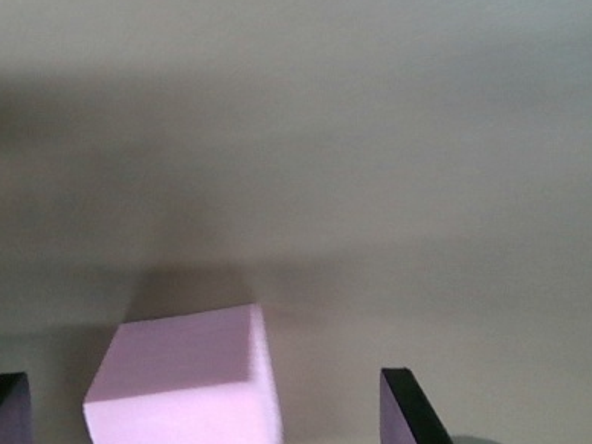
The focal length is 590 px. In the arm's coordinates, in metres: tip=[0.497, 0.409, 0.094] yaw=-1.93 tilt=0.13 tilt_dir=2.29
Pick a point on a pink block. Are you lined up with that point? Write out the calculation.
Pink block: pixel (182, 400)
Spot straight below the gripper: (230, 258)
Offset right in the image ≈ -0.011 m
Offset up in the image ≈ -0.023 m
Image right, in the arm's axes = (cos(yaw), sin(yaw)) = (cos(-1.93), sin(-1.93)) = (-0.352, -0.936)
Image up, in the arm's axes = (-sin(yaw), cos(yaw)) = (0.936, -0.352)
Move = offset right × image right + offset up × image up = -0.011 × (-0.352, -0.936) + (-0.023) × (0.936, -0.352) = (-0.018, 0.018) m
New position = tip + move = (0.497, 0.409) + (-0.018, 0.018) = (0.479, 0.427) m
Length of the move = √((-0.018)² + 0.018²) = 0.025 m
Lined up (within 0.02 m)? 0.025 ≥ 0.02, so no
